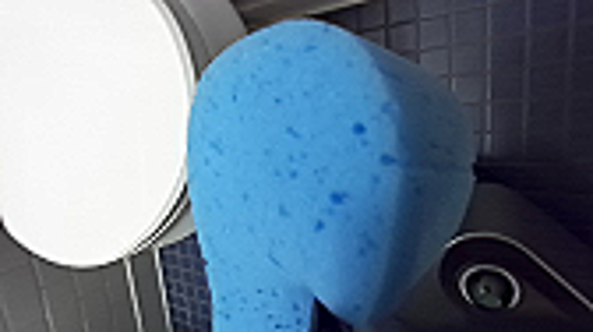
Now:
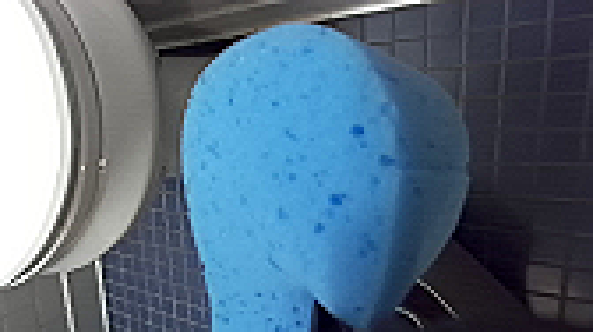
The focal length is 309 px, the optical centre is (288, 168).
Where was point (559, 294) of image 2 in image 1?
out of view
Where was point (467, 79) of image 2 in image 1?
[529, 46]
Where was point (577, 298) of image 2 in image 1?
out of view
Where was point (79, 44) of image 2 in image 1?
[190, 32]
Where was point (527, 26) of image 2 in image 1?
out of view
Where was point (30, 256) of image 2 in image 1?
[152, 225]
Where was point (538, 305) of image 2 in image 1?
out of view
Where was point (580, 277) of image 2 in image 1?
out of view
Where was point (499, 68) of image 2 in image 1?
[564, 32]
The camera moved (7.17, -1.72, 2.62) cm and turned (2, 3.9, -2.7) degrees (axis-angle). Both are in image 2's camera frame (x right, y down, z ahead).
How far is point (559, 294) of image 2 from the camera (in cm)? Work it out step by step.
In image 1: out of view, so can't triangulate
Depth by eye ~ 48.5 cm
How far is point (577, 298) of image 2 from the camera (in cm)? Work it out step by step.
In image 1: out of view, so can't triangulate
Depth by eye ~ 47.7 cm
